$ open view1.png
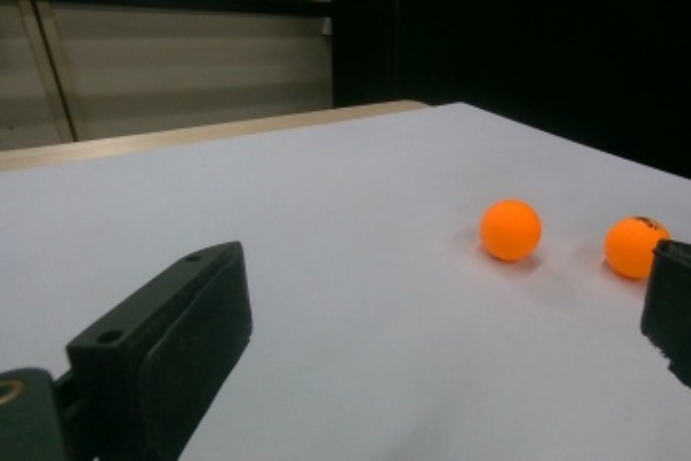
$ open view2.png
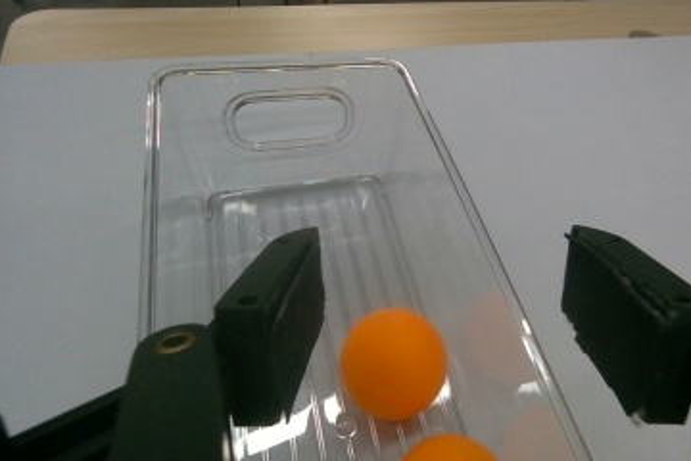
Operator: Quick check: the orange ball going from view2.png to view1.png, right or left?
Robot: right
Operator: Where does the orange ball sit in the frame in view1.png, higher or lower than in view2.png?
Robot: higher
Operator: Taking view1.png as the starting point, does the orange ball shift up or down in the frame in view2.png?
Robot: down
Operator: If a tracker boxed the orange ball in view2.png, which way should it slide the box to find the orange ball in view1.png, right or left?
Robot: right
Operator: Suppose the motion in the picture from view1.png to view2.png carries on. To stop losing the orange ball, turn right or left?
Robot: left
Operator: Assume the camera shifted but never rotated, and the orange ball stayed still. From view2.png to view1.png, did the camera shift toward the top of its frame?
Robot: no
